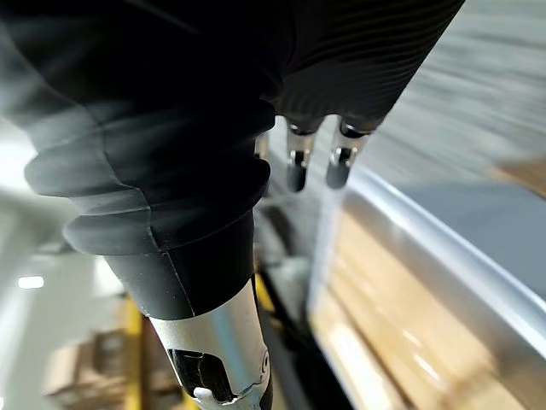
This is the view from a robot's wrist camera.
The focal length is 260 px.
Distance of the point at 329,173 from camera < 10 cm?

Nope.

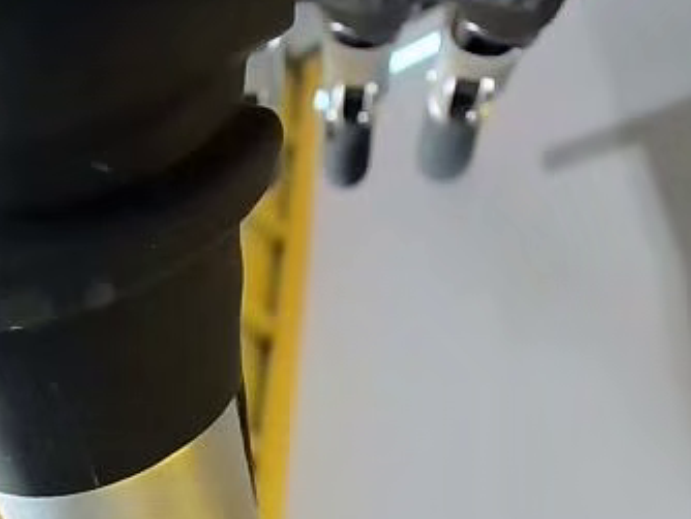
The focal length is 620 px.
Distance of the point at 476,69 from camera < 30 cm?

Yep.

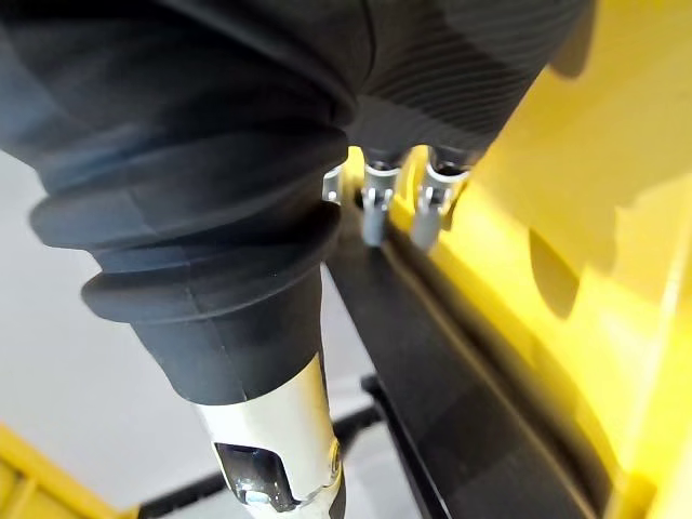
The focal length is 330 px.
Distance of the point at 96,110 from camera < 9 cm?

Yep.

